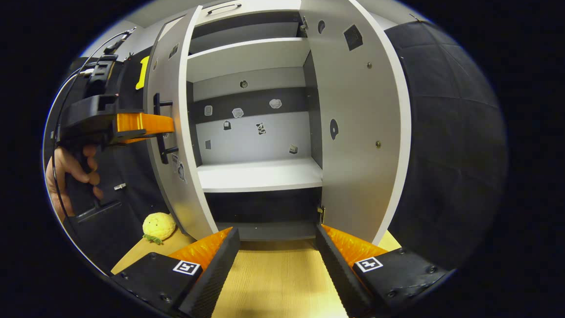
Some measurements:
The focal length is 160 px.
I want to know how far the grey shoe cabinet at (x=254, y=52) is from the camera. 374 millimetres
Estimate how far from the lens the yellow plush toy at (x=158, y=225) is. 451 millimetres
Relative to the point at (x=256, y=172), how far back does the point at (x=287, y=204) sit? 133 millimetres
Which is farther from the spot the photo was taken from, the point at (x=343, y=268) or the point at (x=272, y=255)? The point at (x=272, y=255)
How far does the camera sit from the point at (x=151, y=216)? 465 millimetres
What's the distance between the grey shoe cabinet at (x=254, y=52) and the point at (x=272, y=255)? 773 millimetres
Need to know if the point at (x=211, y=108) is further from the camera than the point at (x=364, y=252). Yes
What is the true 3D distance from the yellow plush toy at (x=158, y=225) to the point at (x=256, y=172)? 520 millimetres
